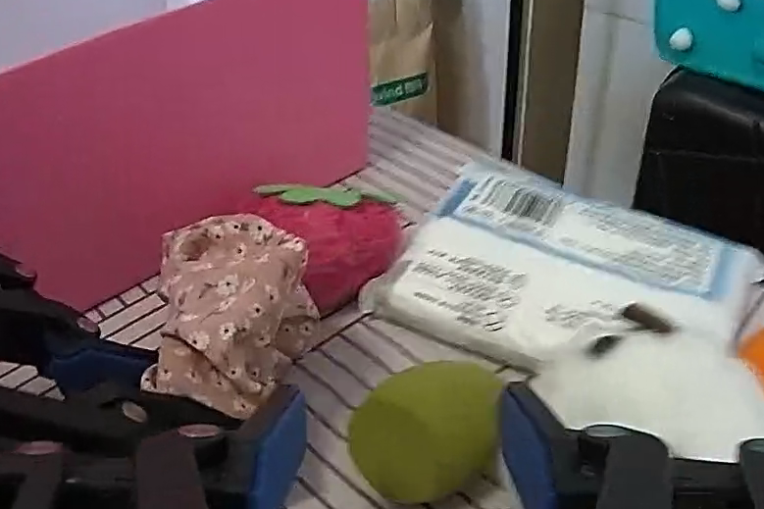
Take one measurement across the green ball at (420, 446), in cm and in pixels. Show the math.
Physical span ≈ 4.0 cm
Edges: (414, 502), (431, 363)
Span in pixels = √((431 - 414)² + (502 - 363)²) = 140 px
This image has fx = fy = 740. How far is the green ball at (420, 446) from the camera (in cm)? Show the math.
Distance from the camera = focal length × physical span / span in pixels = 740 × 4.0 / 140 = 21.1 cm
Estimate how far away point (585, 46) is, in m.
1.04
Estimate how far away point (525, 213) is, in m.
0.29
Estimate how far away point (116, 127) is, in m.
0.25
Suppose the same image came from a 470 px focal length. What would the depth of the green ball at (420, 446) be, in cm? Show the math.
Distance from the camera = focal length × physical span / span in pixels = 470 × 4.0 / 140 = 13.4 cm
